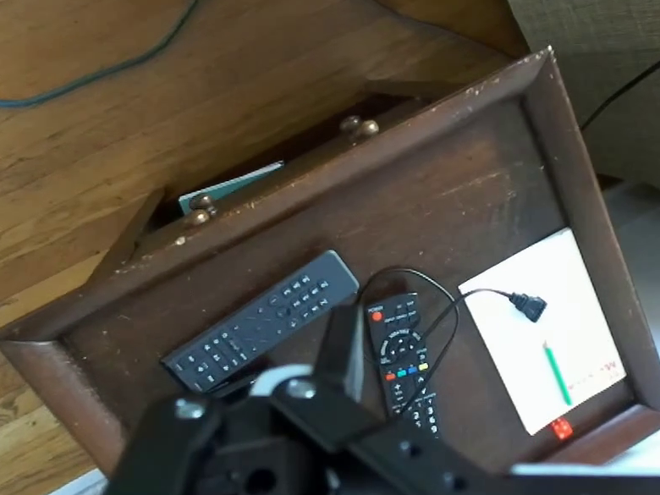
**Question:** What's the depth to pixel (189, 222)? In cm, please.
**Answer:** 59.9

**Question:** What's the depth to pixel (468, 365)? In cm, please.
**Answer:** 60.6

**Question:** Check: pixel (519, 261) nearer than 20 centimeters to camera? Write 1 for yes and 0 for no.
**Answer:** 0

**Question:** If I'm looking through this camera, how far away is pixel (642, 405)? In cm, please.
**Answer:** 63.9

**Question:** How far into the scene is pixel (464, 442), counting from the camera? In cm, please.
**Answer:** 63.1

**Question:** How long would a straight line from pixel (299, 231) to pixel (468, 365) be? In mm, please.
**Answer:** 218

